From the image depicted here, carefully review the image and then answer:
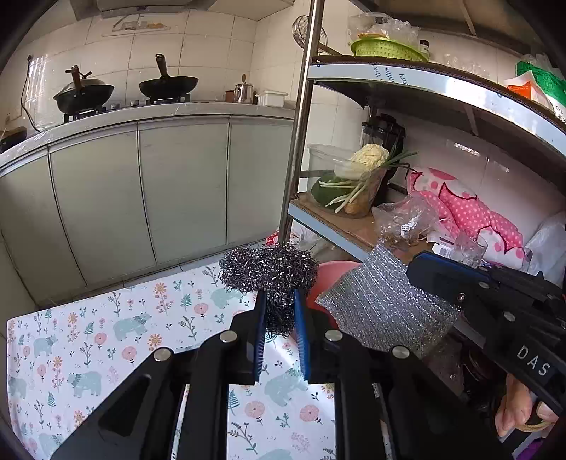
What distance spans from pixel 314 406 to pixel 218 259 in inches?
41.62

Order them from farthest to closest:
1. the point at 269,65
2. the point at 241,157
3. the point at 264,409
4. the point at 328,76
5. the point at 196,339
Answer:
the point at 269,65, the point at 241,157, the point at 328,76, the point at 196,339, the point at 264,409

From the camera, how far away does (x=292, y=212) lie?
2.039 feet

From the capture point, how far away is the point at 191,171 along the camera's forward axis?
33.30 inches

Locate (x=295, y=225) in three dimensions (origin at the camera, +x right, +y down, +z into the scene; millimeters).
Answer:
(71, -73, 1100)

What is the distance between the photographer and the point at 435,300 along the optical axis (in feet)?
0.338

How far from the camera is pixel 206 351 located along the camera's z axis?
0.069 m

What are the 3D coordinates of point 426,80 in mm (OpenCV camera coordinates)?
(255, -280, 240)

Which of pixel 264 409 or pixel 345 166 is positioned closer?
pixel 264 409

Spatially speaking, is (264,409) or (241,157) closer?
(264,409)

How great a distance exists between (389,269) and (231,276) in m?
0.109

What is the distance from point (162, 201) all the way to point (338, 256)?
2.413 feet

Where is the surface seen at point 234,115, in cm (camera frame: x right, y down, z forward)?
(-20.5, -54.6, 82.5)

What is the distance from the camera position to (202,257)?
1.115 m

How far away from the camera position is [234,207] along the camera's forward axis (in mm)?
1086

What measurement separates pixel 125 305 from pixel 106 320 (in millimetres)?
42

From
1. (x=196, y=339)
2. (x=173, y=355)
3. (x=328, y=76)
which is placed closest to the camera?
(x=173, y=355)

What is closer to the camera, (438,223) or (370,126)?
(438,223)

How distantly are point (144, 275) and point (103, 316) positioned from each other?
2.600 ft

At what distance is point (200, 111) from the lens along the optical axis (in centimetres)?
72.0

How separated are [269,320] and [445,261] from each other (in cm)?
11.0

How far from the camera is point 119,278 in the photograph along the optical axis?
32.48 inches

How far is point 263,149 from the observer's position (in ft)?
3.328
